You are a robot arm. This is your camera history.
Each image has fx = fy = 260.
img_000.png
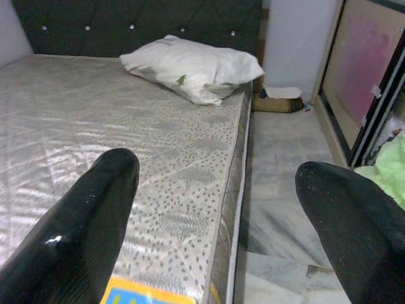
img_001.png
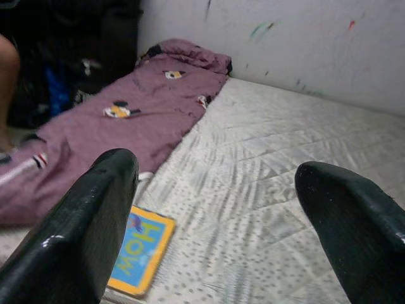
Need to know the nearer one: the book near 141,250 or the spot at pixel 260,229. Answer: Of the book near 141,250 and the spot at pixel 260,229, the camera is closer to the book near 141,250.
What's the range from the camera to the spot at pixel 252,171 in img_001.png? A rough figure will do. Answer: The spot at pixel 252,171 in img_001.png is at a depth of 748 mm.
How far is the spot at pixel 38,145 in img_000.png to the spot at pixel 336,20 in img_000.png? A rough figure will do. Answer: The distance separating the spot at pixel 38,145 in img_000.png and the spot at pixel 336,20 in img_000.png is roughly 1617 mm.
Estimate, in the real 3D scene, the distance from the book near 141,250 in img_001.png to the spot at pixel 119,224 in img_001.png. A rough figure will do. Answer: The estimated distance from the spot at pixel 119,224 in img_001.png to the book near 141,250 in img_001.png is 434 mm.
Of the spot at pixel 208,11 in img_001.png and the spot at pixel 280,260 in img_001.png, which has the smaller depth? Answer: Between the spot at pixel 208,11 in img_001.png and the spot at pixel 280,260 in img_001.png, the lens is nearest to the spot at pixel 280,260 in img_001.png.
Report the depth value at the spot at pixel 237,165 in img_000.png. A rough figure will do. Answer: The distance between the lens and the spot at pixel 237,165 in img_000.png is 715 mm.
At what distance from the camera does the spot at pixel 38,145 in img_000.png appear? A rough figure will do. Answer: Looking through the camera, the spot at pixel 38,145 in img_000.png is about 786 mm away.
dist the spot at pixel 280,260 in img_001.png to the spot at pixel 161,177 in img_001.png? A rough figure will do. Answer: The Euclidean distance from the spot at pixel 280,260 in img_001.png to the spot at pixel 161,177 in img_001.png measures 339 mm.
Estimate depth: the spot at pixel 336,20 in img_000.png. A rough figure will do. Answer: From where the picture was taken, the spot at pixel 336,20 in img_000.png is about 1475 mm away.
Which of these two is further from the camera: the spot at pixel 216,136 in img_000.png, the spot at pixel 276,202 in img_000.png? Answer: For the spot at pixel 216,136 in img_000.png versus the spot at pixel 276,202 in img_000.png, the deeper object is the spot at pixel 276,202 in img_000.png.
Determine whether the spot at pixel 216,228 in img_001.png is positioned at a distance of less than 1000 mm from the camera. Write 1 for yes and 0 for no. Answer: 1
